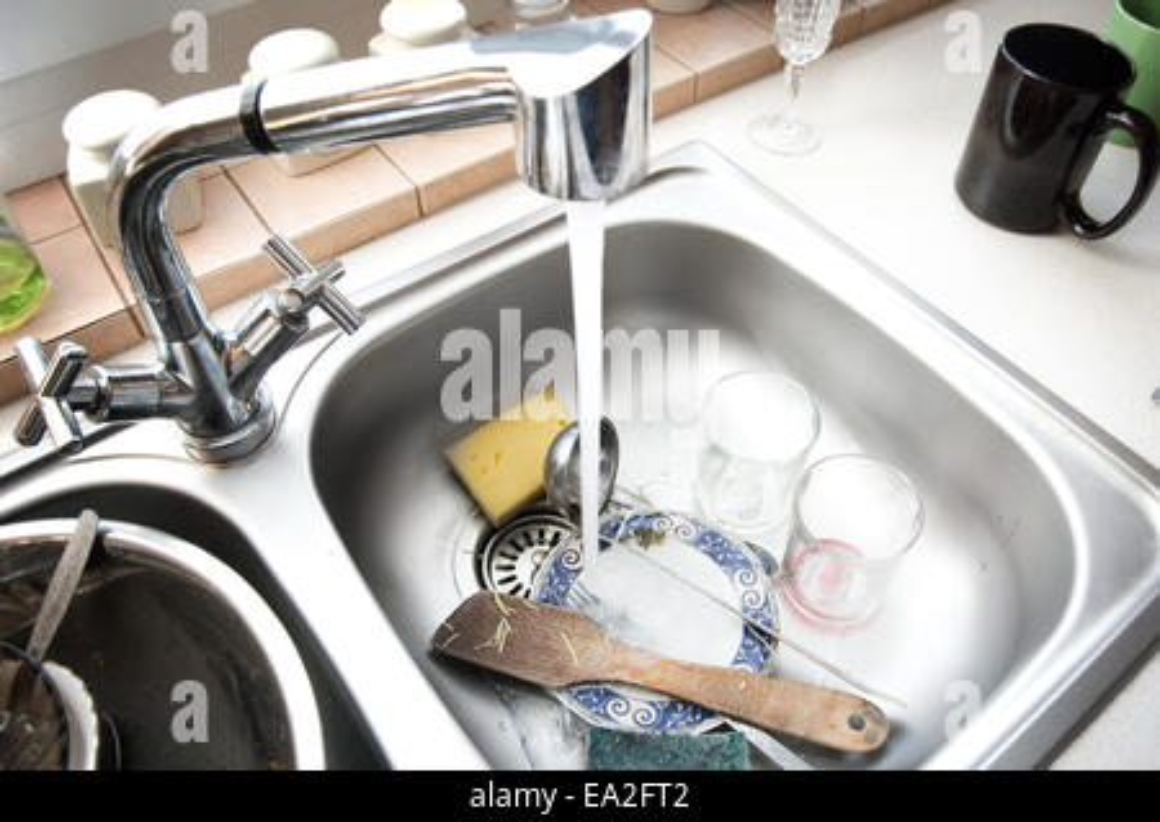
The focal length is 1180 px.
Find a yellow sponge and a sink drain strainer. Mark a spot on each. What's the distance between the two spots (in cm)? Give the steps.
Yellow sponge: pixel (509, 457), depth ≈ 79.5 cm
Sink drain strainer: pixel (522, 552), depth ≈ 79.3 cm
Difference in the image plane ≈ 6.5 cm
Depth difference = 79.5 − 79.3 = 0.2 cm
Total distance = √(difference in the image plane² + depth difference²) = √(6.5² + 0.2²) = 6.5 cm
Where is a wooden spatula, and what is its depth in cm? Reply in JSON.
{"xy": [617, 660], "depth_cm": 70.7}
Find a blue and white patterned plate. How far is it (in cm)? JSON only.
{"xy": [676, 604], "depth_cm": 76.0}
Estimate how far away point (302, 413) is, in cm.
72.2
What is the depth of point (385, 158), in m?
0.856
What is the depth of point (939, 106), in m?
0.944
